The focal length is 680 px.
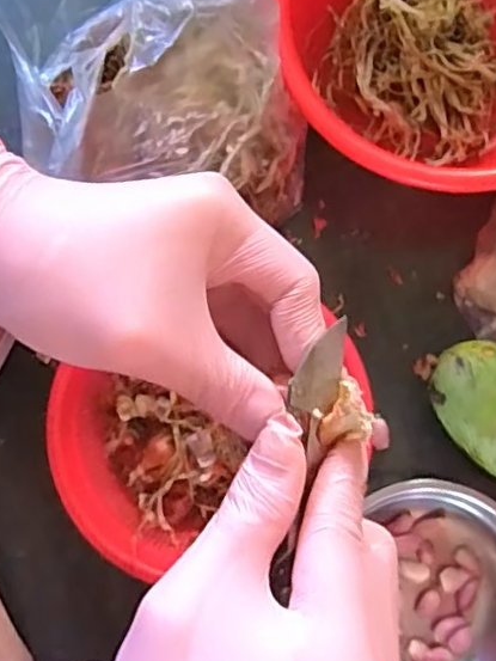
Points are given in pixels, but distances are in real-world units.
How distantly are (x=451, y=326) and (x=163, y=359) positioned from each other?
0.552 metres

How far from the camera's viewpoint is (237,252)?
0.771 ft

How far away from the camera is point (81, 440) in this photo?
613mm

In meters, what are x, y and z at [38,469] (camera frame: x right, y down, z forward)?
(-0.211, 0.137, 0.709)

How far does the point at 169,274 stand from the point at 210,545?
85mm

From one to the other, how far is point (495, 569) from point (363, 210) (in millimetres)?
392

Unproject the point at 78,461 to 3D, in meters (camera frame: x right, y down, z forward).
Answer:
(-0.146, 0.111, 0.605)

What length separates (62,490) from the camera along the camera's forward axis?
23.14 inches

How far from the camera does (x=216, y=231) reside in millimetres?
234

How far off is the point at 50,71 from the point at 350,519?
0.624m

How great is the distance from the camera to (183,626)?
200mm

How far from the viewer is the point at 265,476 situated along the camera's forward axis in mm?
222

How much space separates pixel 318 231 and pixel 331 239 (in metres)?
0.017

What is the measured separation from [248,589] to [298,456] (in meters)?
0.042

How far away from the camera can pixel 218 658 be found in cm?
19.5

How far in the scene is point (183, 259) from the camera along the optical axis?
22.5 cm

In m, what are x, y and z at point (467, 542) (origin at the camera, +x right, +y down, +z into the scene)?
(0.218, 0.206, 0.690)

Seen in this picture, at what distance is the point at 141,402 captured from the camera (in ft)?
2.102
